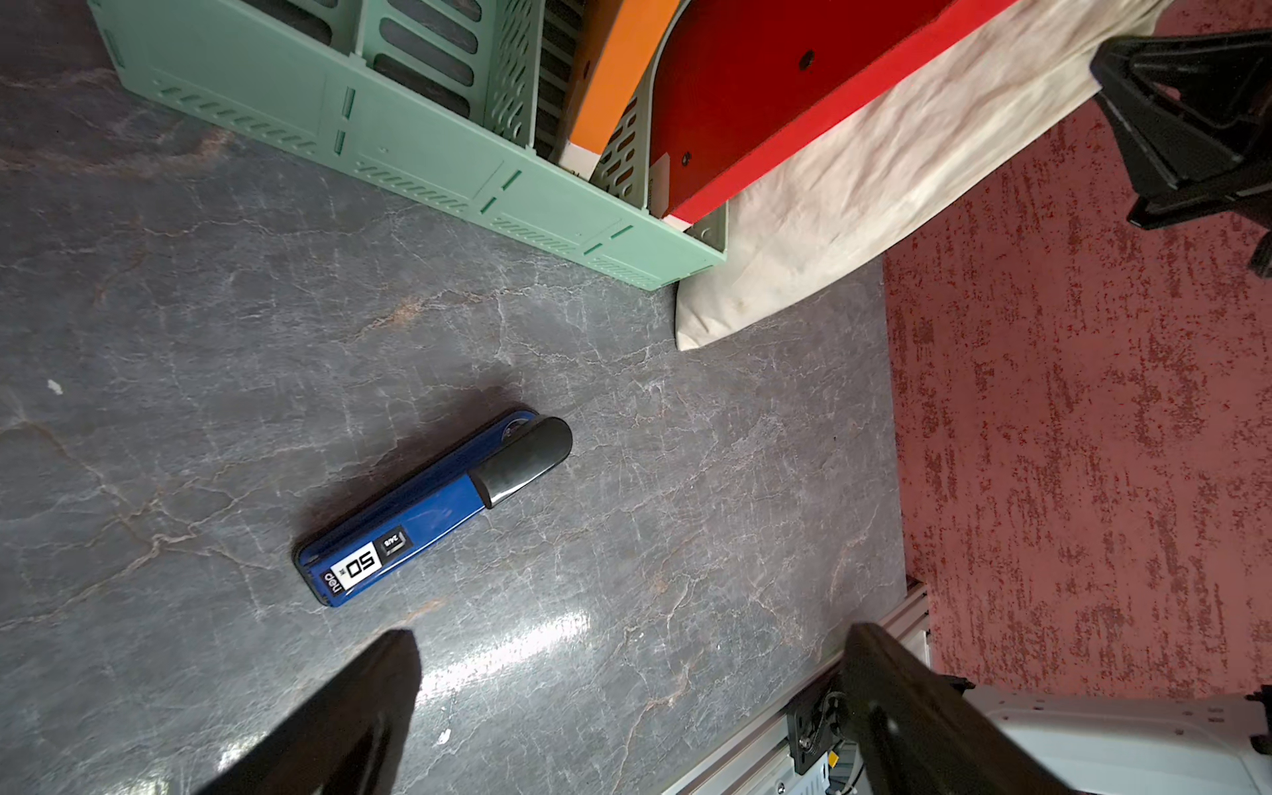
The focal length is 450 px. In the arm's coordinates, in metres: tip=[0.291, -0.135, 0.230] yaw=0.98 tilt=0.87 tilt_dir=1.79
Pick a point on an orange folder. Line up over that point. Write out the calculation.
Orange folder: pixel (616, 73)
Spot straight below the gripper: (417, 532)
Offset right in the image ≈ 0.047 m
Offset up in the image ≈ 0.196 m
Image right, in the arm's axes = (cos(yaw), sin(yaw)) = (cos(0.98), sin(0.98)) = (0.557, 0.830)
Image up, in the arm's axes = (-sin(yaw), cos(yaw)) = (-0.830, 0.557)
Move = offset right · image right + offset up · image up = 0.047 · (0.557, 0.830) + 0.196 · (-0.830, 0.557) = (-0.137, 0.148) m
New position = tip + move = (0.291, -0.135) + (-0.137, 0.148) = (0.154, 0.013) m
Distance to move = √((-0.137)² + 0.148²) = 0.202 m
Lined up already (within 0.02 m)? 0.202 ≥ 0.02, so no
